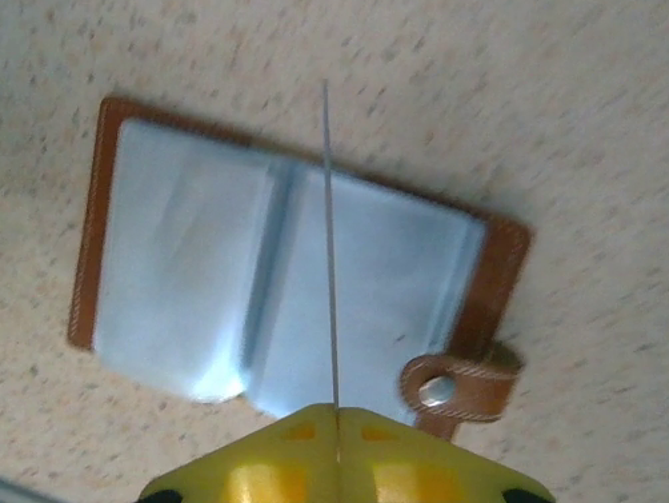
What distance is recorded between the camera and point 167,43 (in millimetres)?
182

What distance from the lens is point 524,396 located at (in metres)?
0.195

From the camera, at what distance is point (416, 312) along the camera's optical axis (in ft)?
0.584

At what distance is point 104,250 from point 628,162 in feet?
0.616

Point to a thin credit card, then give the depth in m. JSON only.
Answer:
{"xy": [331, 247], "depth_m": 0.178}

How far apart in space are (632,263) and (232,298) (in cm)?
13.8

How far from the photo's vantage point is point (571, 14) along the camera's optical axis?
15.8 centimetres

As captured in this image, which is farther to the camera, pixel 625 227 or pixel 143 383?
pixel 143 383

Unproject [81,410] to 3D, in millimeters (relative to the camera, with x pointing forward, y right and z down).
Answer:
(233, -113, 71)

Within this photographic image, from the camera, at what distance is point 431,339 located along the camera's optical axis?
0.589ft

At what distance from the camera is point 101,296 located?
199 millimetres

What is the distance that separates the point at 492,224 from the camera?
16.8cm

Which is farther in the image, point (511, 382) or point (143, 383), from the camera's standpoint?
point (143, 383)

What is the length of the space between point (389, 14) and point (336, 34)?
18mm

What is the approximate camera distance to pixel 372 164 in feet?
0.595

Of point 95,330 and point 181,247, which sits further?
point 95,330

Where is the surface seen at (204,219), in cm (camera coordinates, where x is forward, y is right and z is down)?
(18.3, -4.6, -1.1)

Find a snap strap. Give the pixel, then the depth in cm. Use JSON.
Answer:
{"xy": [464, 383], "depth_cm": 16.0}

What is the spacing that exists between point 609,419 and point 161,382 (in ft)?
0.549
